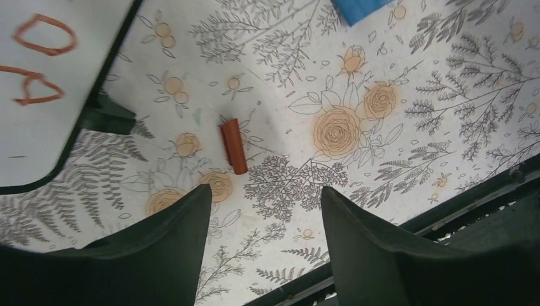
The whiteboard at (56, 32), left of the hand or right of it? left
would 9.6 cm of forward travel leave the gripper short of the whiteboard at (56, 32)
Yes or no? no
Which way is the blue cloth at (356, 13) from the fingertips, left or right, and how far? 6.0 cm to the right
